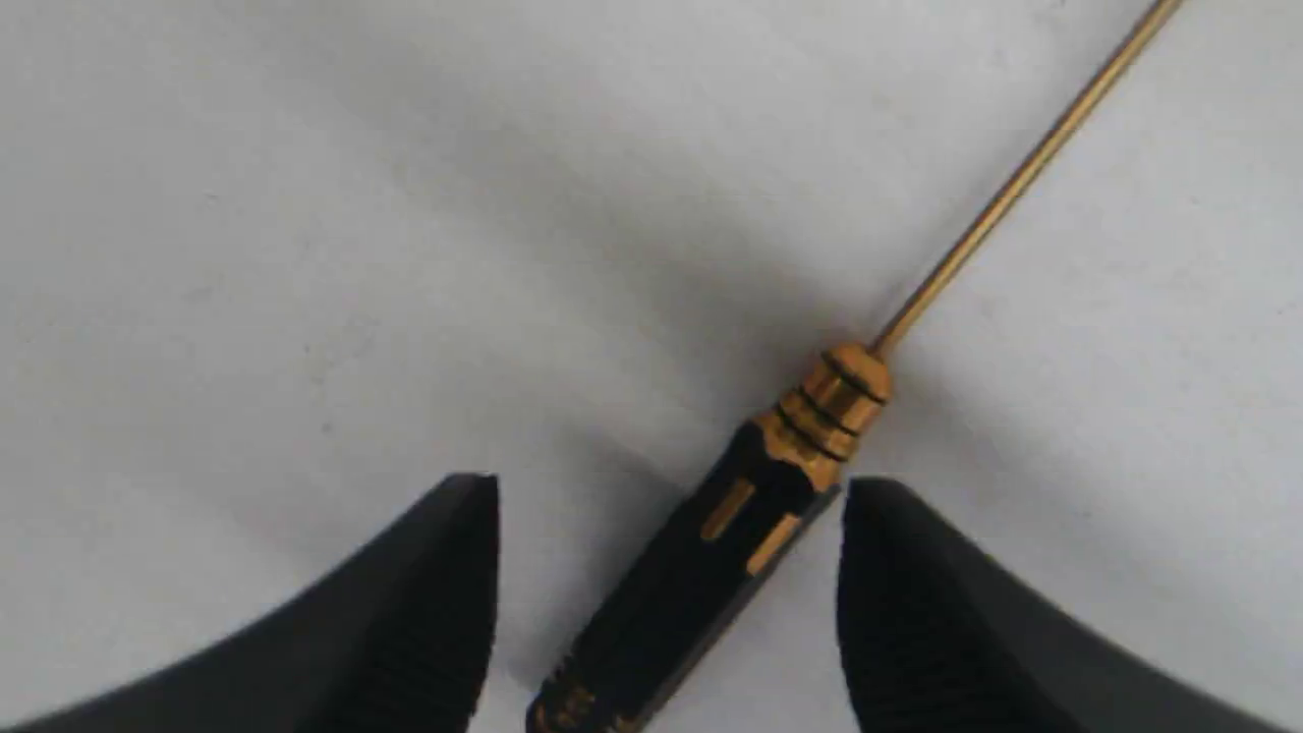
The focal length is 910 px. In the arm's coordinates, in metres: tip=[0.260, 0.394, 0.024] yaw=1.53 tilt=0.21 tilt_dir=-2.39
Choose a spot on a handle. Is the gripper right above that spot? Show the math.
Handle: at (714, 564)
Going straight down, the gripper lands at: (697, 454)
Gap right in the image: about 0.005 m
Gap up in the image: about -0.013 m
Image right, in the arm's axes = (cos(yaw), sin(yaw)) = (cos(1.53), sin(1.53)) = (0.041, 0.999)
Image up, in the arm's axes = (-sin(yaw), cos(yaw)) = (-0.999, 0.041)
Move = gap right * image right + gap up * image up = 0.005 * (0.041, 0.999) + (-0.013) * (-0.999, 0.041) = (0.013, 0.004) m
New position = tip + move = (0.260, 0.394) + (0.013, 0.004) = (0.273, 0.398) m
Distance to move = sqrt(0.013^2 + 0.004^2) = 0.014 m
Lined up (within 0.02 m)? 0.014 < 0.02, so yes
